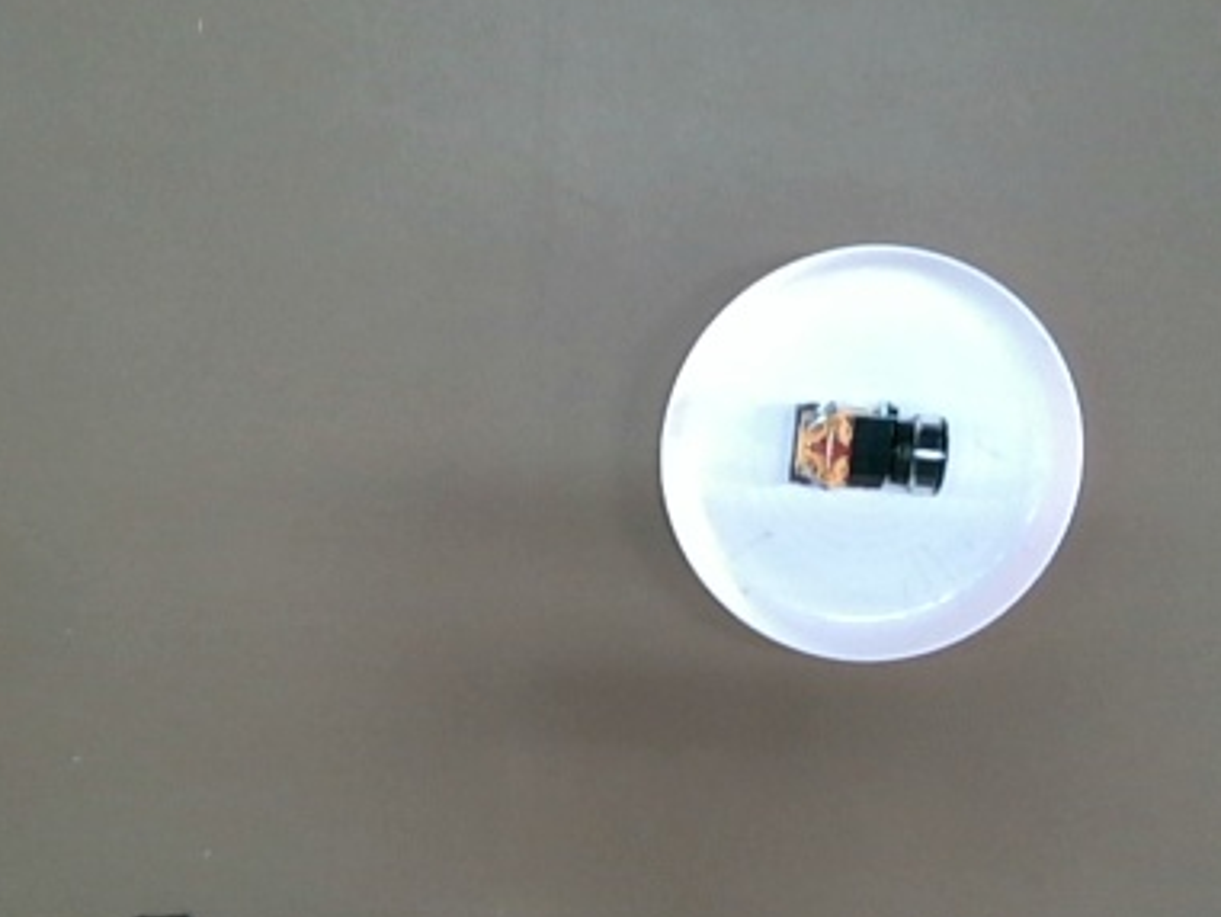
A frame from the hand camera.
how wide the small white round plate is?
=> approximately 18.5 centimeters
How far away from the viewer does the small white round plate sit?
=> approximately 57.3 centimeters
